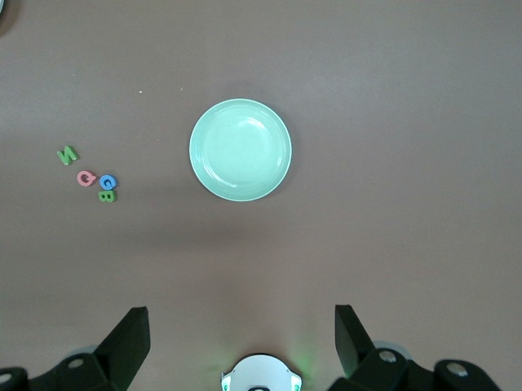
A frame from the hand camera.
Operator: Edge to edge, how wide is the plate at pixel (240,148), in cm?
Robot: 20
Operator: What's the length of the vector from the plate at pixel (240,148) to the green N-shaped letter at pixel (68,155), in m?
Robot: 0.36
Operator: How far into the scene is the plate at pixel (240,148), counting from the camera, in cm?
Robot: 63
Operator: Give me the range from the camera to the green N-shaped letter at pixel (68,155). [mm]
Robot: 643
